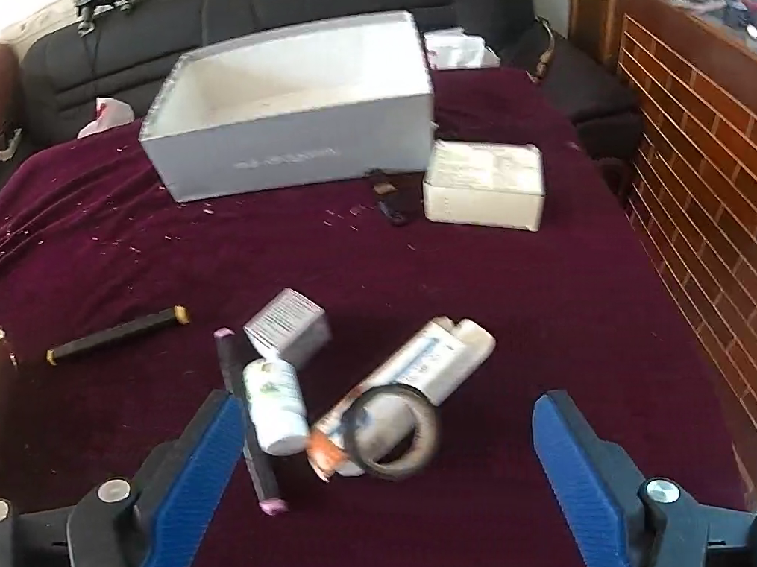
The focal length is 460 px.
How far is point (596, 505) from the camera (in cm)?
7.3
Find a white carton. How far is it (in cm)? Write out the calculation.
Pixel: (490, 185)
Edges: (423, 182), (543, 188)
Span in the image = √((543 − 423)² + (188 − 182)²) = 120 px
Physical span ≈ 10.4 cm
Distance from the camera = focal length × physical span ÷ span in the image = 460 × 10.4 ÷ 120 = 39.9 cm
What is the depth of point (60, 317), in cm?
37.9
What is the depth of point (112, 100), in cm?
113.0
